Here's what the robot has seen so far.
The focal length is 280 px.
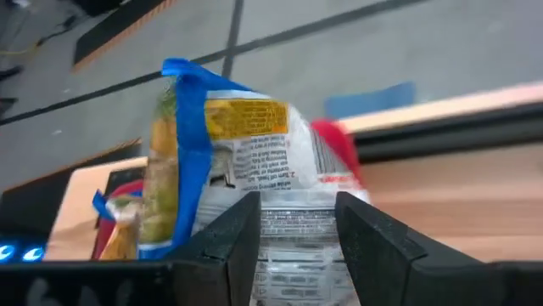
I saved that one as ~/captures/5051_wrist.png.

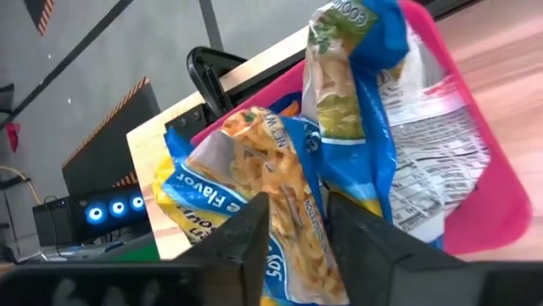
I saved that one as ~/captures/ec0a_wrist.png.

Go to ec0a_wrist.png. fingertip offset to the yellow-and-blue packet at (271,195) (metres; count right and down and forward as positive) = [-0.011, -0.005, -0.003]
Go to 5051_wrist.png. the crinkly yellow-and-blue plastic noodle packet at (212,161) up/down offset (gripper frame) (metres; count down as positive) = -0.015
